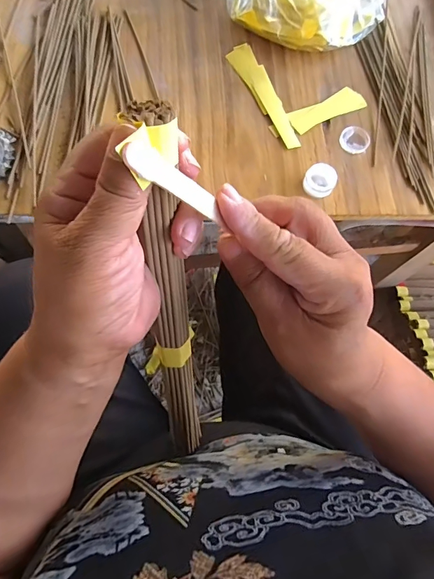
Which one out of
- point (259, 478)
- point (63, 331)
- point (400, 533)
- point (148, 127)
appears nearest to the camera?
point (148, 127)

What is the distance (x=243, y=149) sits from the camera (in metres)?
0.483

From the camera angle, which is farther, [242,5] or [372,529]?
[242,5]

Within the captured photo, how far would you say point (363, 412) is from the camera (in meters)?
0.233

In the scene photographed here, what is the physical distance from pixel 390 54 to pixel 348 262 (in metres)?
0.509

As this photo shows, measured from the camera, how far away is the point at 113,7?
533 mm

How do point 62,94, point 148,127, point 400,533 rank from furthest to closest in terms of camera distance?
point 62,94, point 400,533, point 148,127

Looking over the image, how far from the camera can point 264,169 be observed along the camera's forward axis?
48.0cm

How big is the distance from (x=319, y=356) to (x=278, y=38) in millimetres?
493

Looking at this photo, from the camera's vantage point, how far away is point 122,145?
140 millimetres

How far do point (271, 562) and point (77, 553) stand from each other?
0.311 ft

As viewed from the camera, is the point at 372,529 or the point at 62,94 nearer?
the point at 372,529

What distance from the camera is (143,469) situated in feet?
0.885

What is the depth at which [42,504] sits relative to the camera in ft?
0.782

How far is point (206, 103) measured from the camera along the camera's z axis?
0.501 meters

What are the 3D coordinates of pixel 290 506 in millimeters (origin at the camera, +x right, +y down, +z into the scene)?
(40, 117, 228)

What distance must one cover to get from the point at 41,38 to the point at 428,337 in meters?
0.799

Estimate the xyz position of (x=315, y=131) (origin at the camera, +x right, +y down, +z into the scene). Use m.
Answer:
(0.130, -0.211, 0.500)

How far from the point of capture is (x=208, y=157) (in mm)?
479

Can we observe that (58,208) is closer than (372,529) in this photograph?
Yes

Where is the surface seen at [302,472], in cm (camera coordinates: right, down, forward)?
(5.3, 11.2, 25.6)

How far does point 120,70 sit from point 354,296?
0.481 meters

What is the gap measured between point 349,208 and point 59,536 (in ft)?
1.379
